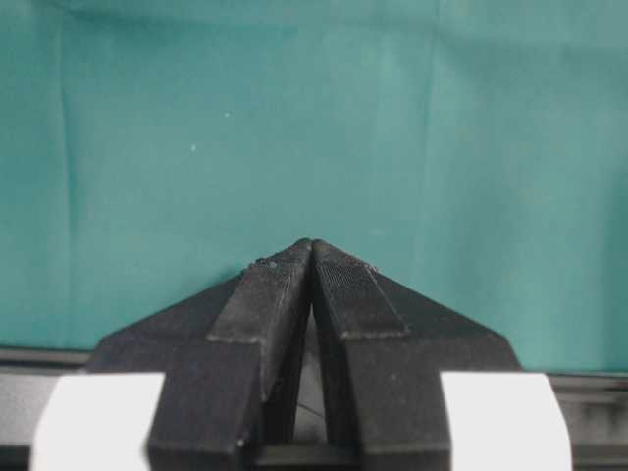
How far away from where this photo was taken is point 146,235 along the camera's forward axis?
17.11 inches

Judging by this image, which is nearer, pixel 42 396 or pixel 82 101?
pixel 82 101

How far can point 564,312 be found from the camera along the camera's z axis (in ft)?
1.50

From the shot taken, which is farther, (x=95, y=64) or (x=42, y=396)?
(x=42, y=396)

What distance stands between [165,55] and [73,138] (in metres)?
0.08

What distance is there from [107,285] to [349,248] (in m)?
0.17

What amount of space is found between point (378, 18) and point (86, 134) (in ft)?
0.69

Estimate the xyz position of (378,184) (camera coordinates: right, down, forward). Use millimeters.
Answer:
(52, -32, 434)

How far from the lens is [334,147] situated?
0.43m

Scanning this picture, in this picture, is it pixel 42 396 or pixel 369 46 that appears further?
pixel 42 396

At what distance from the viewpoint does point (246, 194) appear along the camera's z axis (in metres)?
0.43

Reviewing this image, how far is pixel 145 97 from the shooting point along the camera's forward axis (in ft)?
1.36

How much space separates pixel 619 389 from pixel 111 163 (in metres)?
0.41

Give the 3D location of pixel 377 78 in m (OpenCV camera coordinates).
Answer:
(0.050, -0.103, 0.419)

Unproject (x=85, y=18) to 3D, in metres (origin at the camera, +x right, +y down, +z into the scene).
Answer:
(-0.141, -0.139, 0.405)

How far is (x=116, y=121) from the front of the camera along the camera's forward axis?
1.372 ft

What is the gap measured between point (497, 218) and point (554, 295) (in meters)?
0.07

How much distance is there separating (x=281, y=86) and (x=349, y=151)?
64mm

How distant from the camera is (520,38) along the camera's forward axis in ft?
1.37

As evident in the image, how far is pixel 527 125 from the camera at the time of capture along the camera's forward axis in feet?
1.41

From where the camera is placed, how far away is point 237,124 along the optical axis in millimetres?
422
